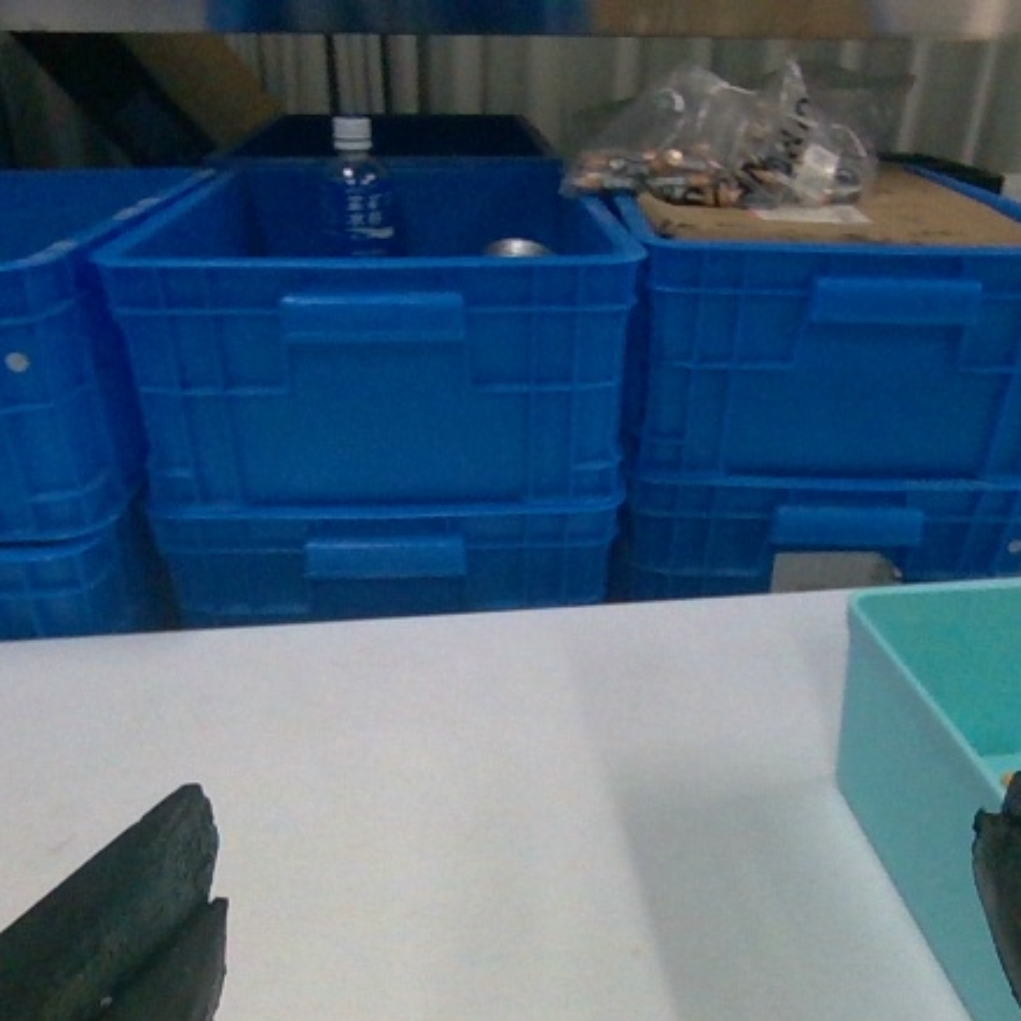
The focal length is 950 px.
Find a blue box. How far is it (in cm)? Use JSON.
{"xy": [449, 374], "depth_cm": 57.0}
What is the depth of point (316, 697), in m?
0.524
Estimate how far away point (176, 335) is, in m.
0.546
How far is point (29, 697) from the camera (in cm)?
52.1
